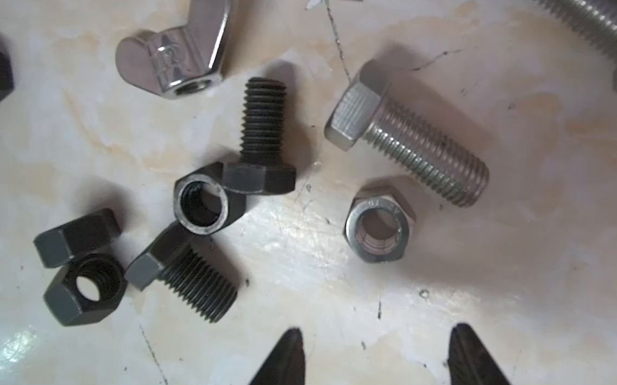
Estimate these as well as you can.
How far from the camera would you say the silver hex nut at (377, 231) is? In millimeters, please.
127 millimeters
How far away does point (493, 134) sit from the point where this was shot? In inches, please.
4.3 inches
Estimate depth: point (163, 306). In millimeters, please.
163 millimeters
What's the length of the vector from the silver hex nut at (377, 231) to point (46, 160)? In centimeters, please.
13.1 centimeters
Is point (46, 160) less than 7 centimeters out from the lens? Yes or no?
no
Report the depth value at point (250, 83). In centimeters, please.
11.9 centimeters
